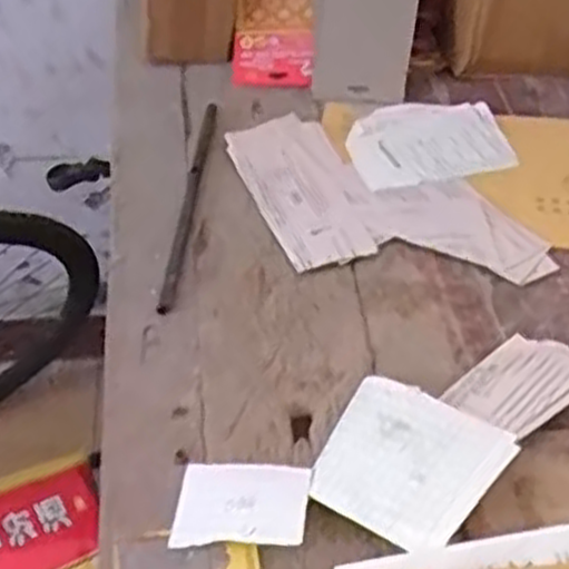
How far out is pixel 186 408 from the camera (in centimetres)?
68.1

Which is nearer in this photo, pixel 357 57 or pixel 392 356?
pixel 392 356

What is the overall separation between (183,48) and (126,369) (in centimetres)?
40.8

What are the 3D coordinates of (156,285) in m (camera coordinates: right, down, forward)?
(-0.109, 0.001, 0.757)

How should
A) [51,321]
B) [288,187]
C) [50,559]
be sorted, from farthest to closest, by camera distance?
[51,321], [50,559], [288,187]

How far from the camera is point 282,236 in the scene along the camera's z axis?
0.798 metres

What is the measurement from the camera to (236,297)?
2.496 feet

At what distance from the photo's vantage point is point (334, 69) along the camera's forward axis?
3.058ft

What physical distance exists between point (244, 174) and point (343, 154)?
3.83 inches

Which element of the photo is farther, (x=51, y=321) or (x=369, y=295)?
(x=51, y=321)

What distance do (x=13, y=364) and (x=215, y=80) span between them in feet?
2.687

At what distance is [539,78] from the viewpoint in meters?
0.957

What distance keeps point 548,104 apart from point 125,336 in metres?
0.506

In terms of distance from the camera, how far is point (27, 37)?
1.214 metres

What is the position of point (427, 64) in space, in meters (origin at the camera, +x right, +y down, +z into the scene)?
(0.155, -0.240, 0.972)

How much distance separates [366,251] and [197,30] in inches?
13.37

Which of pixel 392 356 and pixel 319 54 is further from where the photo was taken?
pixel 319 54

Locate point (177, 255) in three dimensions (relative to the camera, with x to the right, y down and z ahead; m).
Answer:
(-0.094, -0.025, 0.781)

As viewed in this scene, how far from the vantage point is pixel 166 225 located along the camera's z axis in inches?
31.60

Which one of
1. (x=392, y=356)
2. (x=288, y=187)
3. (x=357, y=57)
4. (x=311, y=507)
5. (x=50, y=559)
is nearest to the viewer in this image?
(x=311, y=507)

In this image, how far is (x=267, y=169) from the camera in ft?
2.814

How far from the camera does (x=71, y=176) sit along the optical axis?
104.6cm

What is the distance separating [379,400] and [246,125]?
0.355 m
